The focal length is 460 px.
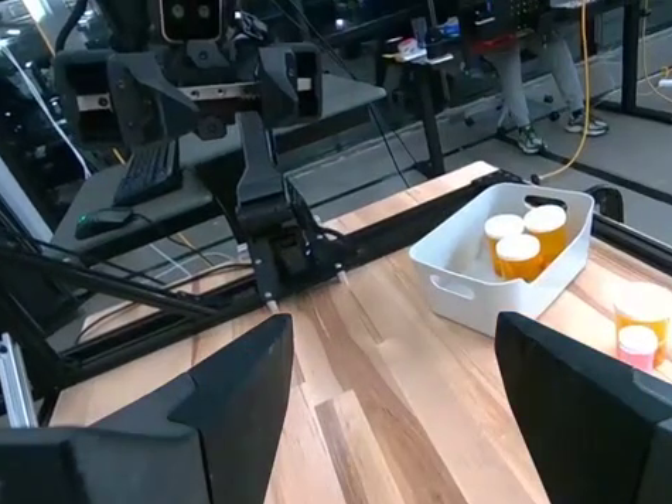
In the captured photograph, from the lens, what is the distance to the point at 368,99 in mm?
984

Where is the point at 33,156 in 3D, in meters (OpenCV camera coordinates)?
(-2.172, -0.686, 3.366)

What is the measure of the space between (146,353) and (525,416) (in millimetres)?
640

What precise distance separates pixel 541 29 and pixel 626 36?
101.1cm

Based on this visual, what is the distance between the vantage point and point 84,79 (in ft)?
0.972

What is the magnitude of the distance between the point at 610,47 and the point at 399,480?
4.184 meters

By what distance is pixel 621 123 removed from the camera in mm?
2851

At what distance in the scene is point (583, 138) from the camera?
9.119ft

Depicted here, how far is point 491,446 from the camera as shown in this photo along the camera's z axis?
378 millimetres

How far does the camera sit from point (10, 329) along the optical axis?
0.579 metres

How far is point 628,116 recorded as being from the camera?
2919 mm

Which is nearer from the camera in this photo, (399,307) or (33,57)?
(399,307)

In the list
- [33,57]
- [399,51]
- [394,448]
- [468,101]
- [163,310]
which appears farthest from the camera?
[468,101]

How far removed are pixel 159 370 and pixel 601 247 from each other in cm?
58.5

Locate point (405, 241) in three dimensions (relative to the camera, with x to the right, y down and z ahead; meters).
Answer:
(0.106, -0.016, 0.690)

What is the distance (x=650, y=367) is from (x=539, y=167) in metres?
2.548

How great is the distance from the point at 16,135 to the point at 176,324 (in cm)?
342.1

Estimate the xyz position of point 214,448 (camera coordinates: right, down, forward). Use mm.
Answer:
(-16, 26, 62)

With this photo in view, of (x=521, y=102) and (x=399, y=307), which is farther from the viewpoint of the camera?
(x=521, y=102)

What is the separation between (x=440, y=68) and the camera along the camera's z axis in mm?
2260

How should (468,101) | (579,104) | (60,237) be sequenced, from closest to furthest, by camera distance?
(60,237), (579,104), (468,101)

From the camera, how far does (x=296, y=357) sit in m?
0.547

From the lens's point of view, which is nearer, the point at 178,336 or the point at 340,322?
the point at 340,322
